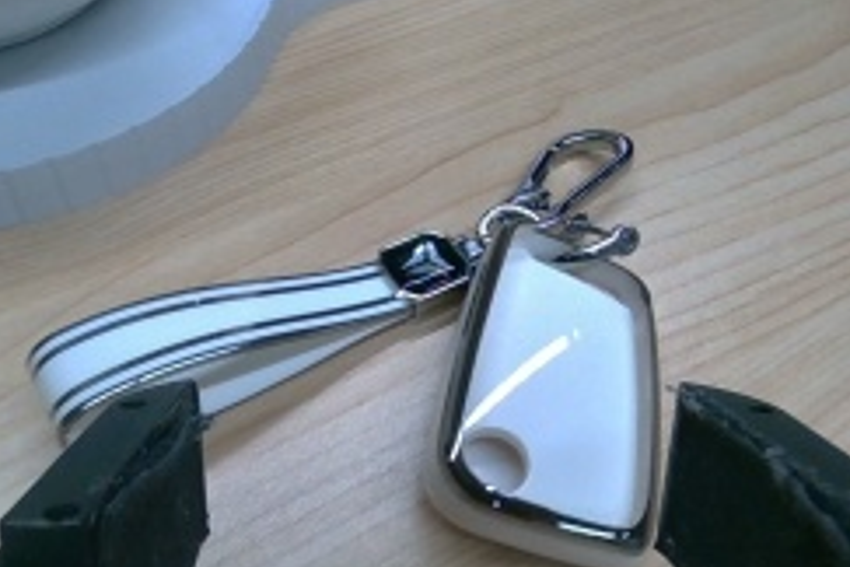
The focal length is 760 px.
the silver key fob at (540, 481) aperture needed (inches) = 1.5
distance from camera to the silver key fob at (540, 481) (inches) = 5.1
